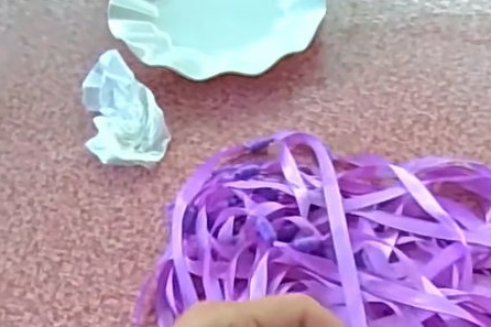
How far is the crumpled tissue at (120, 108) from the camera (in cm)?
48.3
